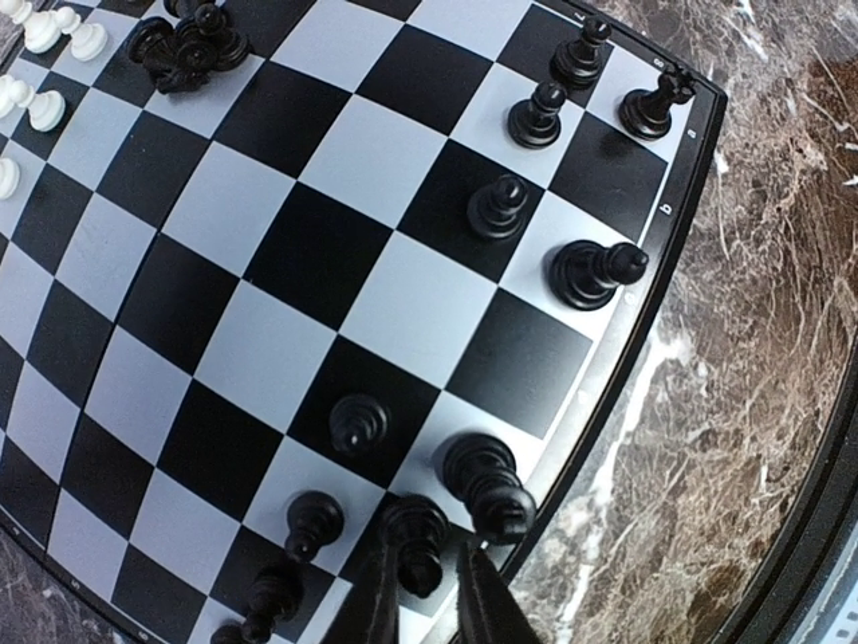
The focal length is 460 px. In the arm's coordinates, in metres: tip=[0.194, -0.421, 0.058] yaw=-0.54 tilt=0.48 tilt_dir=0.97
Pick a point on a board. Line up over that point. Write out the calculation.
Board: pixel (239, 254)
Going straight down, the gripper lands at: (425, 541)
Error right in the image ≈ -0.050 m
Error up in the image ≈ 0.076 m
Image right, in the arm's axes = (cos(yaw), sin(yaw)) = (cos(-0.54), sin(-0.54)) = (0.858, -0.514)
Image up, in the arm's axes = (-sin(yaw), cos(yaw)) = (0.514, 0.858)
Move = error right × image right + error up × image up = -0.050 × (0.858, -0.514) + 0.076 × (0.514, 0.858) = (-0.004, 0.091) m
Target = tip + move = (0.194, -0.421) + (-0.004, 0.091) = (0.190, -0.330) m
Distance to move = √((-0.004)² + 0.091²) = 0.091 m
Lined up before moving (within 0.02 m)? 0.091 ≥ 0.02, so no
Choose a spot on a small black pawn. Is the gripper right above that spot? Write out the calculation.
Small black pawn: pixel (534, 117)
Going straight down, the gripper lands at: (425, 541)
Error right in the image ≈ 0.031 m
Error up in the image ≈ 0.112 m
Image right, in the arm's axes = (cos(yaw), sin(yaw)) = (cos(-0.54), sin(-0.54)) = (0.858, -0.514)
Image up, in the arm's axes = (-sin(yaw), cos(yaw)) = (0.514, 0.858)
Move = error right × image right + error up × image up = 0.031 × (0.858, -0.514) + 0.112 × (0.514, 0.858) = (0.084, 0.080) m
Target = tip + move = (0.194, -0.421) + (0.084, 0.080) = (0.278, -0.341) m
Distance to move = √(0.084² + 0.080²) = 0.116 m
Lined up (within 0.02 m)? 0.116 ≥ 0.02, so no
